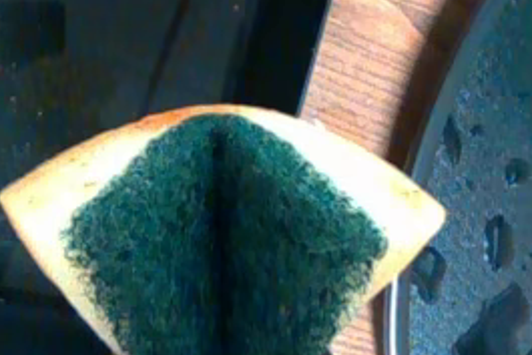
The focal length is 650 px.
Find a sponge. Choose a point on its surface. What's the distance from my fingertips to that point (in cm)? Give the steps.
Where the fingertips would meet: pixel (209, 319), depth ≈ 9.5 cm
Sponge: pixel (219, 225), depth ≈ 7.5 cm
Ahead = object depth − fingertip depth = 7.5 − 9.5 = -2.0 cm
Right of the fingertips ≈ 0.1 cm
Down from the fingertips ≈ -1.8 cm
Straight-line distance = √(ahead² + right² + down²) = √((-2.0)² + 0.1² + (-1.8)²) = 2.7 cm
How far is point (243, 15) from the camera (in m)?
0.216
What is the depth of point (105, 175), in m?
0.076
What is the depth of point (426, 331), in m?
0.244
